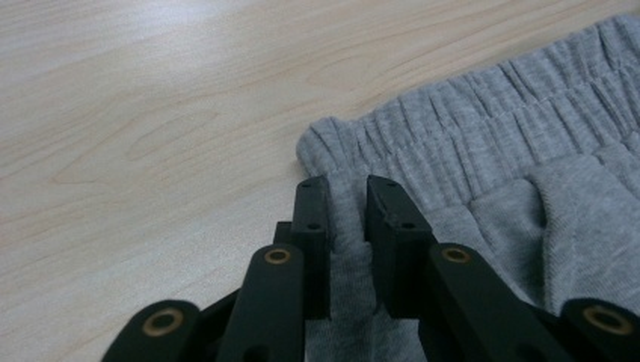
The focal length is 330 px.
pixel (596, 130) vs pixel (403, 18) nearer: Pixel (596, 130).
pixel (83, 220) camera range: 4.6in.
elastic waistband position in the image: (485, 113)
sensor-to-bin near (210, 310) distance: No bin in view.
